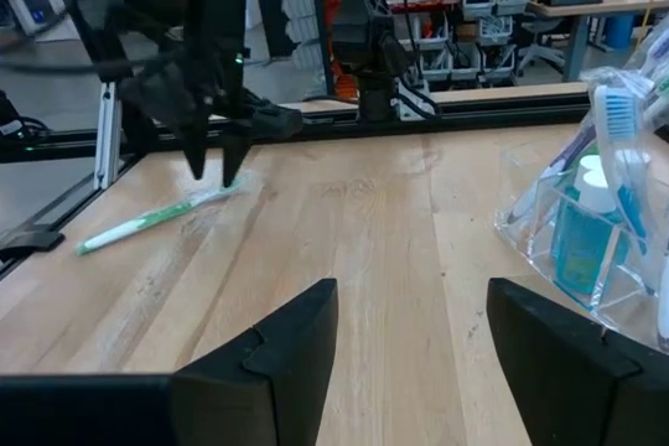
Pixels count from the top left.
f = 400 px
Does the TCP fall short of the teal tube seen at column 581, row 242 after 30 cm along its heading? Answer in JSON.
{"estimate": false}
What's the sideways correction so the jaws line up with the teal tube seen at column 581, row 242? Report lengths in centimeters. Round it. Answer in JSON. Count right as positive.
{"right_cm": 14}
